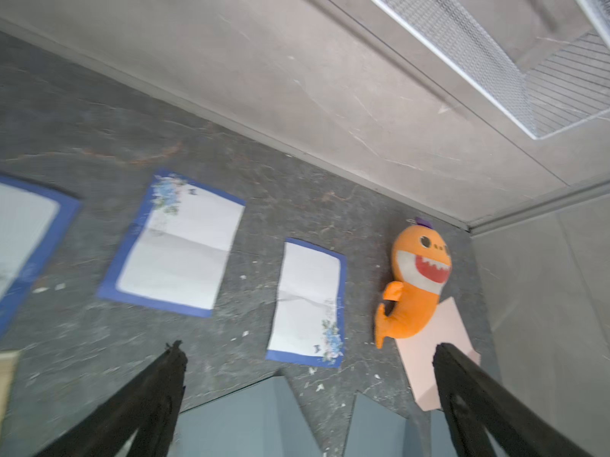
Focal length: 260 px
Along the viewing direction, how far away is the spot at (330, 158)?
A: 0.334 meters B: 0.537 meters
B: 0.537 meters

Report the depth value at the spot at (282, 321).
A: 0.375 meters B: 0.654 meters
A: 0.375 meters

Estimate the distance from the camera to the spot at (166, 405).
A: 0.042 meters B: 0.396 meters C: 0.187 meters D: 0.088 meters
D: 0.088 meters

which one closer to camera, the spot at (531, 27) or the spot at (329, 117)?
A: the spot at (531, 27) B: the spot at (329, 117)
A: the spot at (531, 27)

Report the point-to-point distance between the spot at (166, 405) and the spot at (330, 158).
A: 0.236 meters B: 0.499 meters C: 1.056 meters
B: 0.499 meters

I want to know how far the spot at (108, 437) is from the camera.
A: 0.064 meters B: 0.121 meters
A: 0.064 meters

